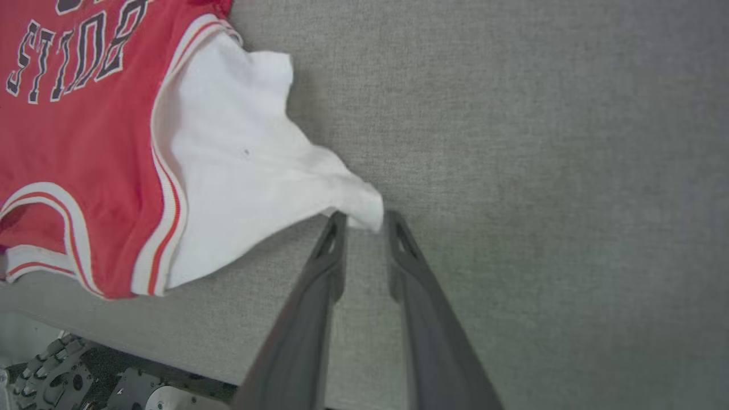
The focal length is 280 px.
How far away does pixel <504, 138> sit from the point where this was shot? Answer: ~12.7 centimeters
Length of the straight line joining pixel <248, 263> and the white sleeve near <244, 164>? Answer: ~5.6 centimeters
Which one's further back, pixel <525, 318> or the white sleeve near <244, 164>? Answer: the white sleeve near <244, 164>
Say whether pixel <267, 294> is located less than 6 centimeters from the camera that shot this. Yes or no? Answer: no
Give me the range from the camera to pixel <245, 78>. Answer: ~14.5 centimeters
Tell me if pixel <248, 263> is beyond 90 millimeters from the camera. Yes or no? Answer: yes
